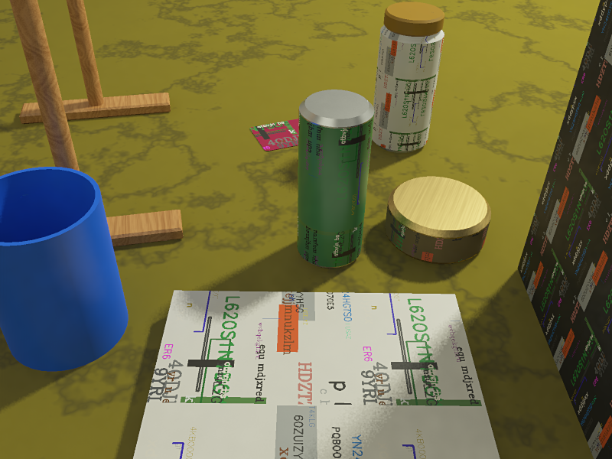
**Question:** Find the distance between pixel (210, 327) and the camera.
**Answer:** I'd estimate 41.3 cm.

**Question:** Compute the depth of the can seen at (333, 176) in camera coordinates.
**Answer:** The camera is 43.5 cm from the can seen at (333, 176).

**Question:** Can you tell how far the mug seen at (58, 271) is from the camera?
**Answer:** It's about 36.2 cm away.

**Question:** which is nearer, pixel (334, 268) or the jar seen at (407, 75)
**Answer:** It looks like pixel (334, 268) is nearer.

